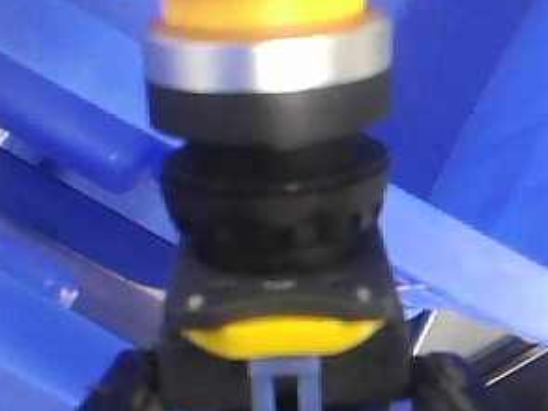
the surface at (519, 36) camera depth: 38.0 cm.
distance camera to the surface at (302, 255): 10.4 cm.
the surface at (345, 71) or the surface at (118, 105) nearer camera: The surface at (345, 71).
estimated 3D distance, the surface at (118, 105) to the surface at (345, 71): 9.0 cm.
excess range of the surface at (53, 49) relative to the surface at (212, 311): 7.6 cm.
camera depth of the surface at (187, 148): 10.5 cm.
